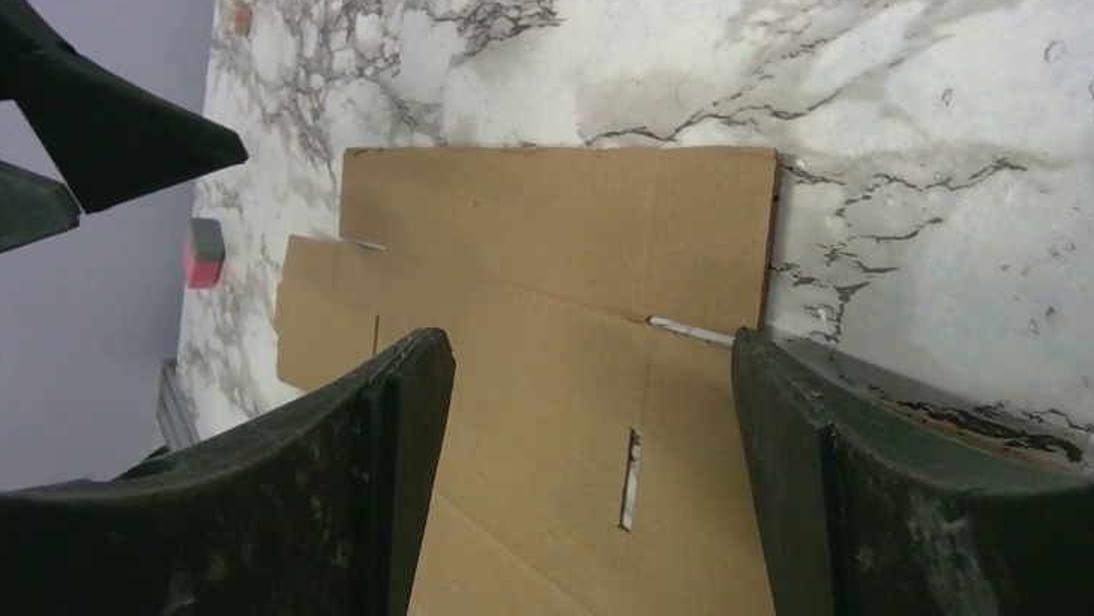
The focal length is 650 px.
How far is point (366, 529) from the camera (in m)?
0.10
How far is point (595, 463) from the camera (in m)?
0.20
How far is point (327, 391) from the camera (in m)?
0.10
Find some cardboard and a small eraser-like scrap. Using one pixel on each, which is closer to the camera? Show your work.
Cardboard: pixel (553, 244), depth: about 21.8 cm
Small eraser-like scrap: pixel (203, 248), depth: about 53.4 cm
Comparison: 21.8 < 53.4
Answer: cardboard
